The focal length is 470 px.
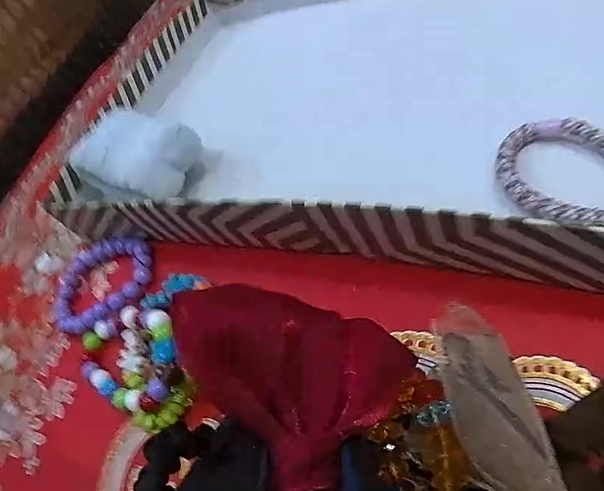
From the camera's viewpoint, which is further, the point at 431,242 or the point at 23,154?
the point at 23,154

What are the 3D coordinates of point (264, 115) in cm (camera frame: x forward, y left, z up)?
(26.2, 2.1, 7.5)

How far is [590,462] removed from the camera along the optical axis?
96mm

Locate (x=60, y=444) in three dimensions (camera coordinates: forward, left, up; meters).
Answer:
(0.195, 0.121, -0.094)

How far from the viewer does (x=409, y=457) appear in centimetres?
11.6

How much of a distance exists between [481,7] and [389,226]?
0.193 m

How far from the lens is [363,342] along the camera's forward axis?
0.121 meters

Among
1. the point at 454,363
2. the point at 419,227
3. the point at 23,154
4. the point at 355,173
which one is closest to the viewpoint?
the point at 454,363

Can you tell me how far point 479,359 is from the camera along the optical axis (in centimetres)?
11.4

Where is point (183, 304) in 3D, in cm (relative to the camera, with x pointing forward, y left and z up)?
(11.9, 3.1, -1.5)

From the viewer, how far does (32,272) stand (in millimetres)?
291

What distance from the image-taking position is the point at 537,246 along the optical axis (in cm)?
12.7

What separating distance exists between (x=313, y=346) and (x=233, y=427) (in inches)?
1.17

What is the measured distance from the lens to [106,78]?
441 mm

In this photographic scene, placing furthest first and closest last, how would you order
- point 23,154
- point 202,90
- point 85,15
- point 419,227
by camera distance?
point 85,15
point 23,154
point 202,90
point 419,227

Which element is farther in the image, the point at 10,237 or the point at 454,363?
the point at 10,237

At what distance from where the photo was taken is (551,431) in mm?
107

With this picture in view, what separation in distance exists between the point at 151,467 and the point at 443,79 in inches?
8.39

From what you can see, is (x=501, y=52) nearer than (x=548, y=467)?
No

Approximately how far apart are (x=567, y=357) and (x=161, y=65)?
12.54 inches

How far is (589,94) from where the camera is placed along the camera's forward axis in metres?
0.181

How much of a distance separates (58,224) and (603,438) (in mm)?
340

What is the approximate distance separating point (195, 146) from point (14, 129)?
41.3cm
